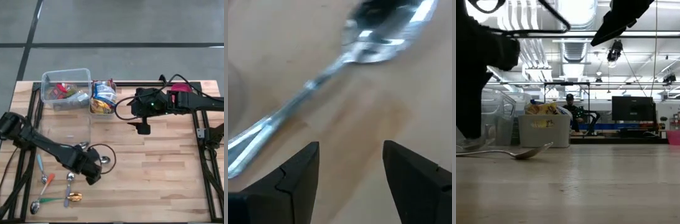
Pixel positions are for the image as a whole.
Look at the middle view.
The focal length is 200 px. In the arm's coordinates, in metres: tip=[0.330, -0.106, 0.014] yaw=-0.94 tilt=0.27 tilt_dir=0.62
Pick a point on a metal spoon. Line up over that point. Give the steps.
Metal spoon: at (297, 98)
Spot straight below the gripper: (348, 138)
Gap right in the image ≈ -0.033 m
Gap up in the image ≈ 0.028 m
Image right, in the arm's axes = (cos(yaw), sin(yaw)) = (cos(-0.94), sin(-0.94)) = (0.590, -0.808)
Image up, in the arm's axes = (-sin(yaw), cos(yaw)) = (0.808, 0.590)
Move = gap right × image right + gap up × image up = -0.033 × (0.590, -0.808) + 0.028 × (0.808, 0.590) = (0.003, 0.043) m
Goal = tip + move = (0.330, -0.106) + (0.003, 0.043) = (0.333, -0.063) m
Length of the move = √(0.003² + 0.043²) = 0.043 m
Lined up before the move (within 0.02 m)? 0.043 ≥ 0.02, so no
